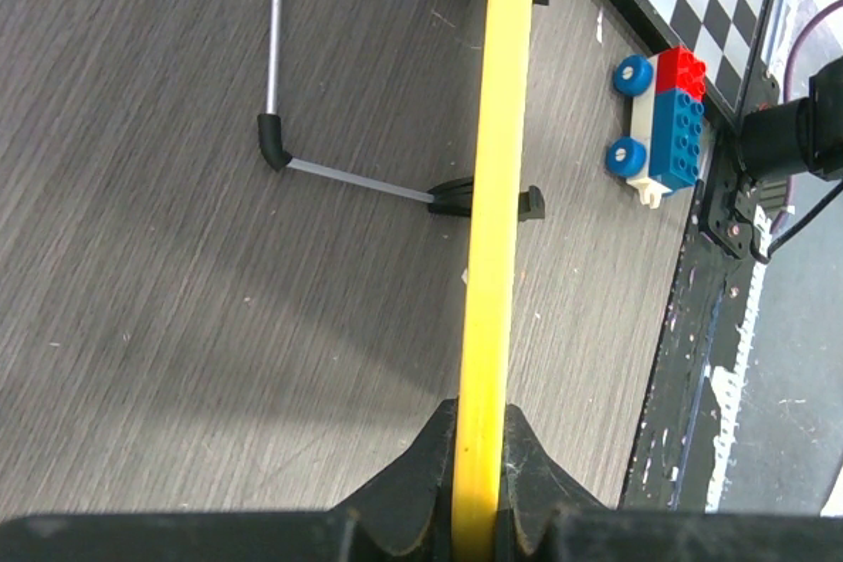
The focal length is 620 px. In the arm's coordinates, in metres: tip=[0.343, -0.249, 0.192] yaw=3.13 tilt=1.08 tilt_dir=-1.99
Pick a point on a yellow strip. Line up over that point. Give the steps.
Yellow strip: at (490, 281)
Spot straight below the gripper: (253, 400)
Error right in the picture ≈ -0.033 m (measured parallel to the ground, though from here the point appears right of the landing spot)
Error up in the picture ≈ 0.023 m
Picture right, in the arm's axes = (cos(yaw), sin(yaw)) = (cos(3.13), sin(3.13)) = (-1.000, 0.012)
Picture up, in the arm's axes = (-sin(yaw), cos(yaw)) = (-0.012, -1.000)
Move = error right × picture right + error up × picture up = -0.033 × (-1.000, 0.012) + 0.023 × (-0.012, -1.000) = (0.033, -0.023) m
Target = tip + move = (0.343, -0.249) + (0.033, -0.023) = (0.376, -0.272) m
Distance to move = √(0.033² + (-0.023)²) = 0.040 m
Lined up before moving (within 0.02 m)? 0.040 ≥ 0.02, so no
